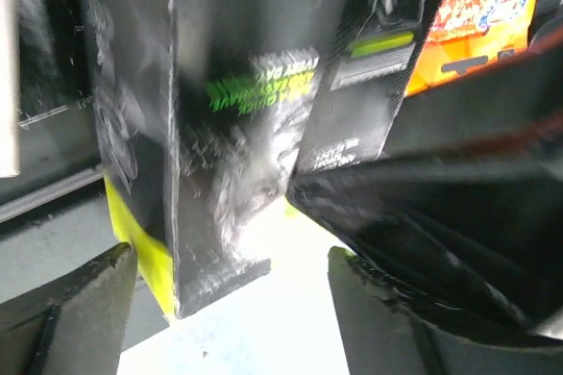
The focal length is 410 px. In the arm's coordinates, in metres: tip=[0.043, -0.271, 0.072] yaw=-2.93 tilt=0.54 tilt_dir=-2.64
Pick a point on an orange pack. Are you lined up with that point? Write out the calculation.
Orange pack: at (485, 10)
Where the gripper would land: (234, 254)
Gap right in the picture ~ 0.154 m
Gap up in the picture ~ 0.056 m
Picture right, in the arm's axes = (cos(yaw), sin(yaw)) = (cos(-2.93), sin(-2.93)) = (-0.978, -0.210)
Picture up, in the arm's axes = (-sin(yaw), cos(yaw)) = (0.210, -0.978)
Move = gap right * picture right + gap up * picture up = 0.154 * (-0.978, -0.210) + 0.056 * (0.210, -0.978) = (-0.139, -0.087) m
New position = tip + move = (0.043, -0.271) + (-0.139, -0.087) = (-0.096, -0.358) m
Distance to move = sqrt((-0.139)**2 + (-0.087)**2) = 0.164 m
Lined up (within 0.02 m)? 0.164 >= 0.02, so no
